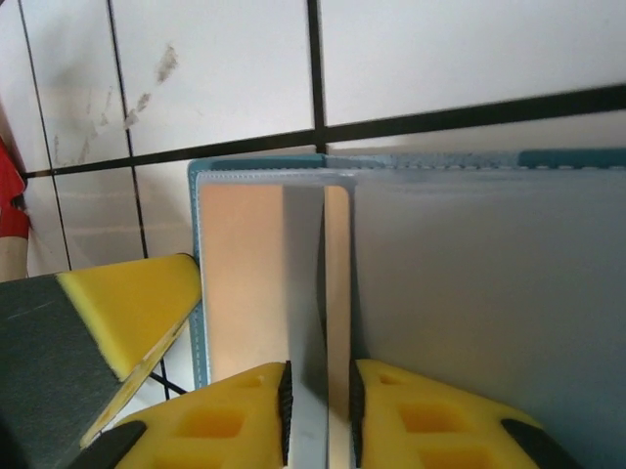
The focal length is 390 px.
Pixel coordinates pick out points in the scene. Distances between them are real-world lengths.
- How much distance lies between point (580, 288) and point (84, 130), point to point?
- In the real scene, point (580, 288) and point (84, 130) are separated by 20.3 centimetres, point to point.
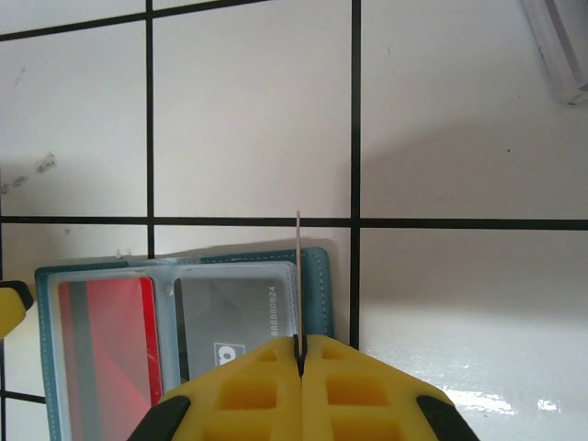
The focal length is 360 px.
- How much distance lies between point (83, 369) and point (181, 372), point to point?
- In the real scene, point (83, 369) and point (181, 372) are separated by 5.7 centimetres, point to point.
